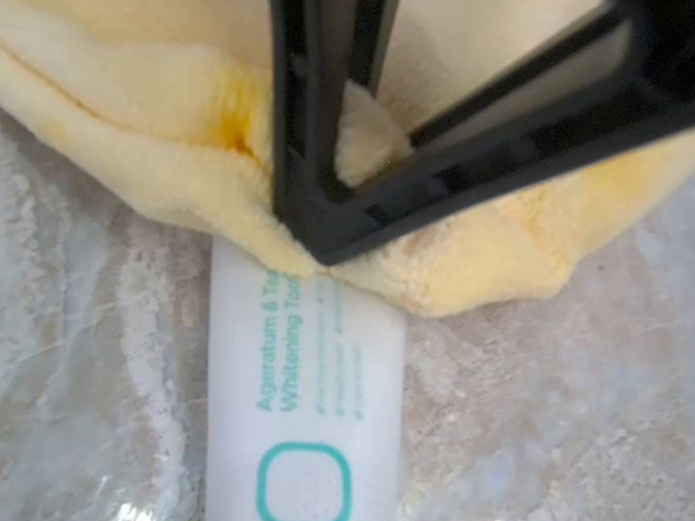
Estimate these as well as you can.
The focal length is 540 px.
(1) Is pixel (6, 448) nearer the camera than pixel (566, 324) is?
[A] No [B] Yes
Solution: B
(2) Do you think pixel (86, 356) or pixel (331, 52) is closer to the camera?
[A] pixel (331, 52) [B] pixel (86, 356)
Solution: A
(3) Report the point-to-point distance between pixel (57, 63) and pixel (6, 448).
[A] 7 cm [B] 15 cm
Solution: A
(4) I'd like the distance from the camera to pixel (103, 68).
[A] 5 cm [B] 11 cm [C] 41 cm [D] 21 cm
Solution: B
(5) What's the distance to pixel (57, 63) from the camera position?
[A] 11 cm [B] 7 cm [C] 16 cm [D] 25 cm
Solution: A
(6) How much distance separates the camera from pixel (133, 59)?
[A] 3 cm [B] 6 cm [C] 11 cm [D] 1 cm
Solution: C
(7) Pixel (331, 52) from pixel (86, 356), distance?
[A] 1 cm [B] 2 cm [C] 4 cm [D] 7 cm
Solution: D
